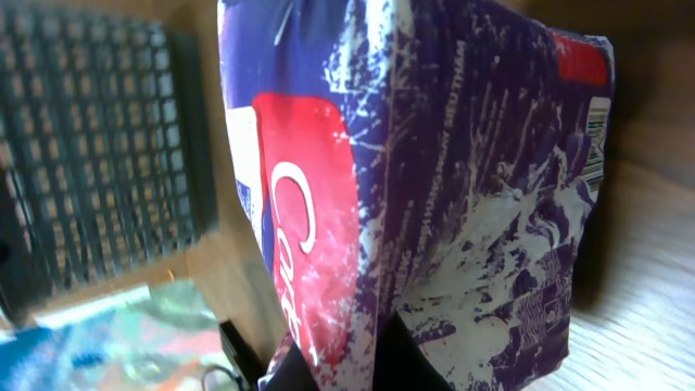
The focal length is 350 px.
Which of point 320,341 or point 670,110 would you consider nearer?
point 320,341

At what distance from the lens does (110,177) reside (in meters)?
0.467

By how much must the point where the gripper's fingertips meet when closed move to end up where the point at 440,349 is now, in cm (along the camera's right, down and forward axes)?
(3.1, 1.5, 1.7)

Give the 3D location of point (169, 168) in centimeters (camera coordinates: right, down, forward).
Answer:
(-25.7, -3.7, 51.8)

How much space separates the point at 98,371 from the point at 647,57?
126.8 centimetres

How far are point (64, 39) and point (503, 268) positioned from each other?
526 millimetres

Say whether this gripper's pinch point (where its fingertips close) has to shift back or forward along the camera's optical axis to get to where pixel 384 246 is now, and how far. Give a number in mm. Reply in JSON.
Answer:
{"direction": "back", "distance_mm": 31}

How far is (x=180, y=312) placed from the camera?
3.423ft

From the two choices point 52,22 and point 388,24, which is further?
point 52,22

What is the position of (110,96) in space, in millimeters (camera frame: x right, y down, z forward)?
(-301, -126, 449)

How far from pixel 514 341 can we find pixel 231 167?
43.4 cm

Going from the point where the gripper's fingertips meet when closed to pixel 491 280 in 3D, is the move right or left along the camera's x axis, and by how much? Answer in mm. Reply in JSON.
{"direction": "right", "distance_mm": 47}

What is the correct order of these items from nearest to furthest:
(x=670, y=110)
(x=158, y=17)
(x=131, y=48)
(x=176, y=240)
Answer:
(x=670, y=110)
(x=131, y=48)
(x=176, y=240)
(x=158, y=17)

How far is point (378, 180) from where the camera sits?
6.0 centimetres

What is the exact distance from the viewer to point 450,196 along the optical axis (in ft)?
0.247

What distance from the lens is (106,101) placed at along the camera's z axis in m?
0.447

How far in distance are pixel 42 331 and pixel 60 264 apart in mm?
667

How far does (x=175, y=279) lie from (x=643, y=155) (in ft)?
3.664

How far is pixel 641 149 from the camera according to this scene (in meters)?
0.119

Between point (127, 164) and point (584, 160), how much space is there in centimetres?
52.2

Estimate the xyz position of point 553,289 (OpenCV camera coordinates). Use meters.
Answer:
(0.076, 0.035, 0.127)

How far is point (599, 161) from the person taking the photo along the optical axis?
12.3cm

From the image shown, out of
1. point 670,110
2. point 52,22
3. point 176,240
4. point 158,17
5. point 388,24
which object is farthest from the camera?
point 158,17

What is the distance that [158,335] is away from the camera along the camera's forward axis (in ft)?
3.357

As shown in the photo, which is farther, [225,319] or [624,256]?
[225,319]

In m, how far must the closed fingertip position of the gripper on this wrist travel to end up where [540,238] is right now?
0.071

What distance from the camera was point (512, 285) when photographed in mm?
116
